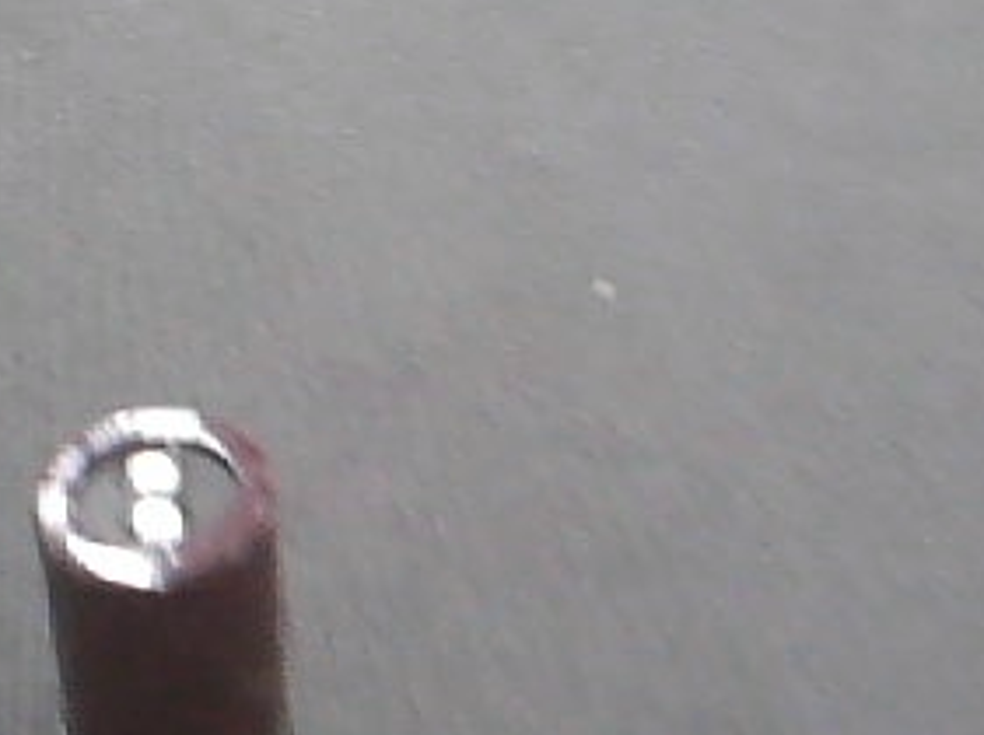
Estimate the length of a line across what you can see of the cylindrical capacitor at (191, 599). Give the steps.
Real size ≈ 2.7 cm
Edges: (50, 615), (277, 590)
Apparent size = √((277 - 50)² + (615 - 590)²) = 228 px
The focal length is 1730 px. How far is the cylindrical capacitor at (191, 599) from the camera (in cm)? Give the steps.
Depth = focal length · real size / apparent size = 1730 · 2.7 / 228 = 20.5 cm
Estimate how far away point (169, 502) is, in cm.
20.6
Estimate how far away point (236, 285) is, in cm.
33.0
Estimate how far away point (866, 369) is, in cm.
32.0
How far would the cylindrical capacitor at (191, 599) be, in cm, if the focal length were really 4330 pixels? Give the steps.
Depth = focal length · real size / apparent size = 4330 · 2.7 / 228 = 51.3 cm
